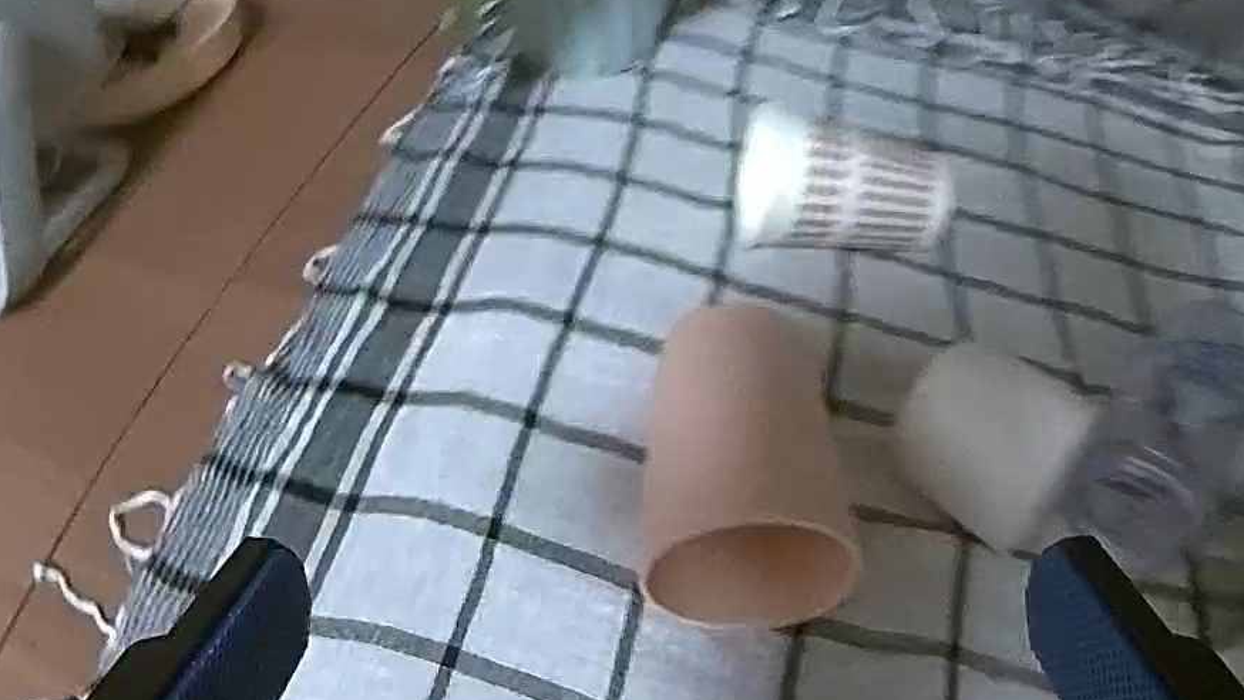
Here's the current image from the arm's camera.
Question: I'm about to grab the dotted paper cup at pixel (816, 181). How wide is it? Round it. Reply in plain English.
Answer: That'd be about 6 cm.

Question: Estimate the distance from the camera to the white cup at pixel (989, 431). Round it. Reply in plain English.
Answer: The depth is 30 cm.

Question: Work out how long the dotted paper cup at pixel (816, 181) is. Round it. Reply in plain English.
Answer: It comes to about 11 cm.

